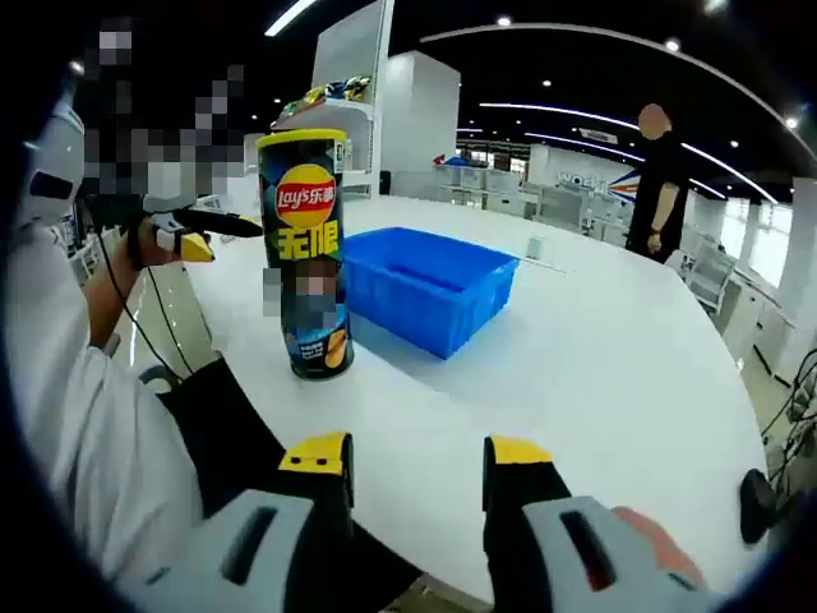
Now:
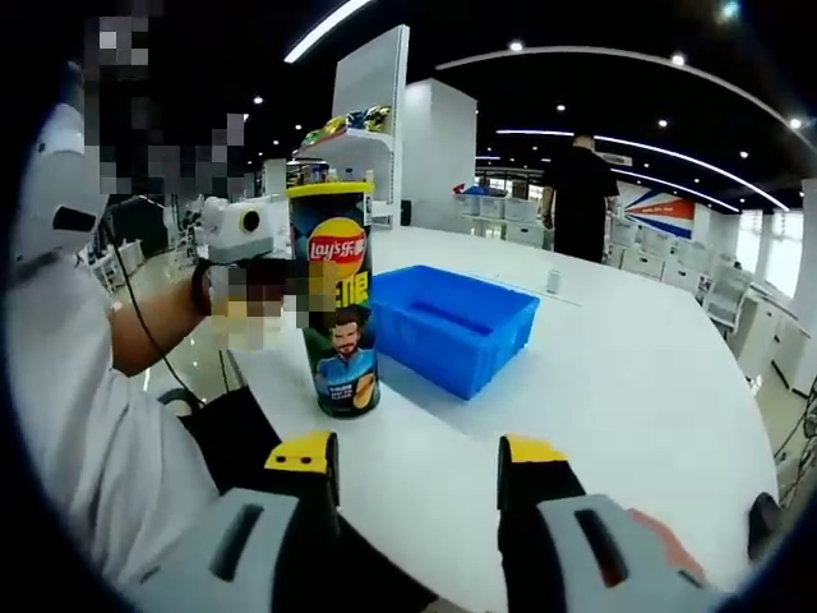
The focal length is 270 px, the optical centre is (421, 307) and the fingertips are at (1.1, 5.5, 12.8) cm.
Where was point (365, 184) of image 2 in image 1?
[336, 131]
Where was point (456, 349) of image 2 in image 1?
[432, 306]
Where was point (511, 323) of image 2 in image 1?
[489, 281]
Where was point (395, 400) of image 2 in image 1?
[368, 359]
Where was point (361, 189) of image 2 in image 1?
[332, 136]
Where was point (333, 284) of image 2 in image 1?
[301, 232]
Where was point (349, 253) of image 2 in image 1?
[318, 200]
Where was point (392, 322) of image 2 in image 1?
[366, 281]
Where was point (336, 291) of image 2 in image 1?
[304, 240]
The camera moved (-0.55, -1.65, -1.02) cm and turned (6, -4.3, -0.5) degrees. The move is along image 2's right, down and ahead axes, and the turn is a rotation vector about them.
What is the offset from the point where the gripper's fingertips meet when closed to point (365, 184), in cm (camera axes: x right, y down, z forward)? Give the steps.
In image 1: (336, 131)
Lens distortion: too large to triangulate
Estimated depth: about 16.9 cm
Right of the camera: about -3.9 cm
Down from the camera: about -8.5 cm
From the fingertips = (right, down, depth) - fingertips = (-3.9, -8.5, 16.9) - (1.1, 5.5, 12.8) = (-5.0, -14.0, 4.1) cm
Between the fingers? no
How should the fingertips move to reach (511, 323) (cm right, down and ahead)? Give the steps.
In image 1: (489, 281)
Lens distortion: too large to triangulate
Estimated depth: about 27.6 cm
Right of the camera: about 9.5 cm
Down from the camera: about 1.7 cm
From the fingertips = (right, down, depth) - fingertips = (9.5, 1.7, 27.6) - (1.1, 5.5, 12.8) = (8.4, -3.8, 14.8) cm
Between the fingers? no
